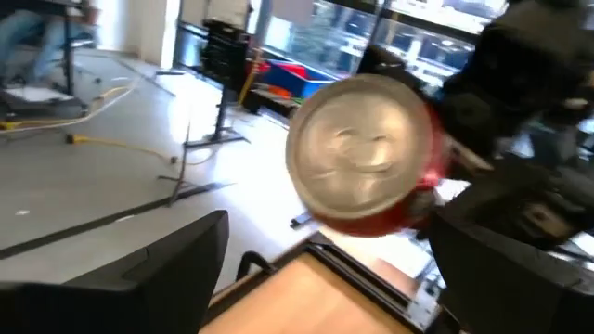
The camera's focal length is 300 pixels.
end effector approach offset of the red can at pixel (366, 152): 1.9 cm
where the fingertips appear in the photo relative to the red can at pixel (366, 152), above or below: below
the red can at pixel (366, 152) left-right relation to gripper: right
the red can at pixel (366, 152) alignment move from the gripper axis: 1.6 cm to the right, 2.1 cm up
